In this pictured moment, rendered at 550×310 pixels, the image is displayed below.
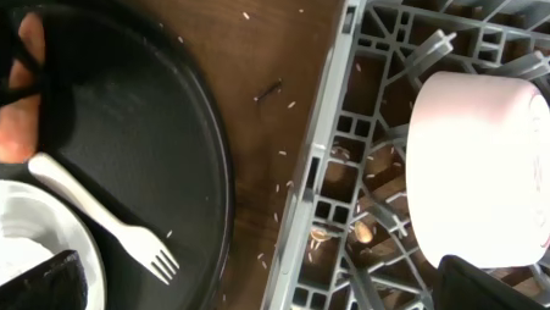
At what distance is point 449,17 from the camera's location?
0.294 m

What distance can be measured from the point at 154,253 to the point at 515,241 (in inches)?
9.97

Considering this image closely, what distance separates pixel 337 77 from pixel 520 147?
0.096 m

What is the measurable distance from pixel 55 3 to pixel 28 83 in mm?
82

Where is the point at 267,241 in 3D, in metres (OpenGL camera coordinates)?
(-0.006, -0.069, -0.325)

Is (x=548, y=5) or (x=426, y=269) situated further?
(x=426, y=269)

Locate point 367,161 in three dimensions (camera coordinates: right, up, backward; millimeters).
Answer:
(73, -5, -318)

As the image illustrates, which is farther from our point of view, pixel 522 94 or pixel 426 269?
pixel 426 269

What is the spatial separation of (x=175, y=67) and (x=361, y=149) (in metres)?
0.167

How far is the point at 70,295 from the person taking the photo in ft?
0.290

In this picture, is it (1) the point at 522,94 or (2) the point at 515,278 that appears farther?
(2) the point at 515,278

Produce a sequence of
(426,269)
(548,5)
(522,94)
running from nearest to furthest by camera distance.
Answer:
(522,94) → (548,5) → (426,269)

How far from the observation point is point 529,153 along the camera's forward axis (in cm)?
20.0

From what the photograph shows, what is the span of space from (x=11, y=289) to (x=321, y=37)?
0.957 ft

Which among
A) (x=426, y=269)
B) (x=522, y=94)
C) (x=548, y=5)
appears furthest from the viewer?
(x=426, y=269)

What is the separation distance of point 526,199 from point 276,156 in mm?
176

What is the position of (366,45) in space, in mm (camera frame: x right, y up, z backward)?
(72, 87, -312)

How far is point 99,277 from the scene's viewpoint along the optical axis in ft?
1.051

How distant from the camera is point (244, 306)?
32.7 cm

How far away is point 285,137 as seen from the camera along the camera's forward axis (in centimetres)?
32.4

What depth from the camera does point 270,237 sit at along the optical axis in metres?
0.325

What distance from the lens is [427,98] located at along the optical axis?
21.5 cm

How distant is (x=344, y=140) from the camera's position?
12.33 inches
